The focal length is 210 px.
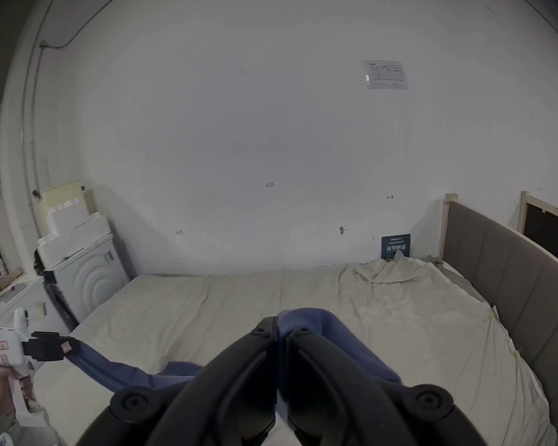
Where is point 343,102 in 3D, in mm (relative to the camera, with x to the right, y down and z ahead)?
(308, -583, 858)

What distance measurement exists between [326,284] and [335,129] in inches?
28.96

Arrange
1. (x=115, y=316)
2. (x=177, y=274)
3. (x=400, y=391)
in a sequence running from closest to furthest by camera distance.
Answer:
(x=400, y=391)
(x=115, y=316)
(x=177, y=274)

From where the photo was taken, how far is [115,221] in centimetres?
131.1

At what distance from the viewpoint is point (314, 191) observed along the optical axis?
3.334 ft

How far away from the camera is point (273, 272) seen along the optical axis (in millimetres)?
1078

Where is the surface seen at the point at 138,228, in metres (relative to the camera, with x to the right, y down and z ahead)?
(-1.030, 0.025, 1.282)

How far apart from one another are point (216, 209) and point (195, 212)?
147 millimetres

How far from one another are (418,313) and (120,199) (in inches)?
73.59

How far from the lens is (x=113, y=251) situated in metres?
1.207

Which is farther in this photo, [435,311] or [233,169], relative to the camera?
[233,169]

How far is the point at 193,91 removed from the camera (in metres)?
0.936

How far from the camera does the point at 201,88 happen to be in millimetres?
926

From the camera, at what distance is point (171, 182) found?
1.126m

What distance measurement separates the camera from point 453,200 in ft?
2.637

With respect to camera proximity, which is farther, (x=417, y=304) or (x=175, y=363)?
(x=417, y=304)

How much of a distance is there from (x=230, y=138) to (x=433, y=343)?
1219mm

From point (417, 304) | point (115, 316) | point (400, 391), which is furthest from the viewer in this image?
point (115, 316)

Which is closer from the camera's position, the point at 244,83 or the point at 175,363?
the point at 175,363

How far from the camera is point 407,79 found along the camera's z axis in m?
0.752

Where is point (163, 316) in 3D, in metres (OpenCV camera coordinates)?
(-0.540, 0.431, 0.795)

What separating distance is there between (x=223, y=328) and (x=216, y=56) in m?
1.328

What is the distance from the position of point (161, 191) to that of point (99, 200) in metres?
0.760
